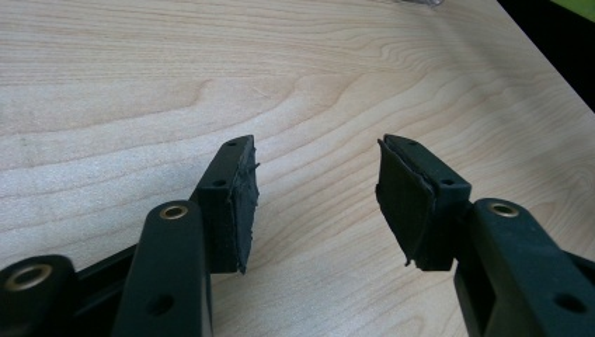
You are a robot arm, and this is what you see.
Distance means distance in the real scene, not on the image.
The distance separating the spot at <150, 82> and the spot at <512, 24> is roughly 0.591 meters.
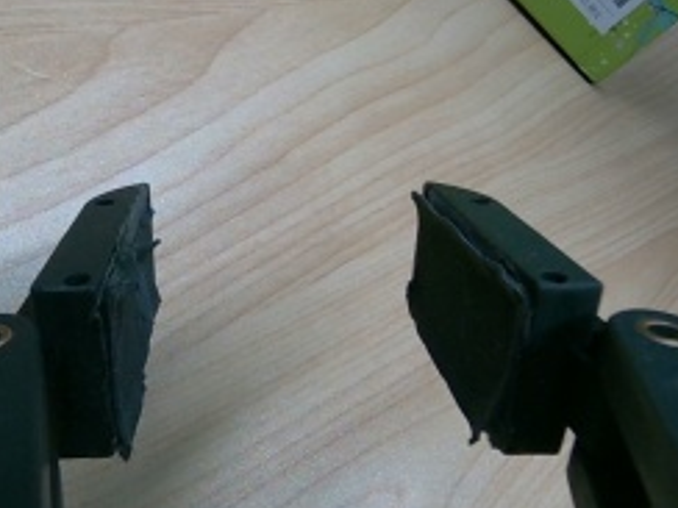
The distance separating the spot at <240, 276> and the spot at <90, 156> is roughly 0.044 meters.
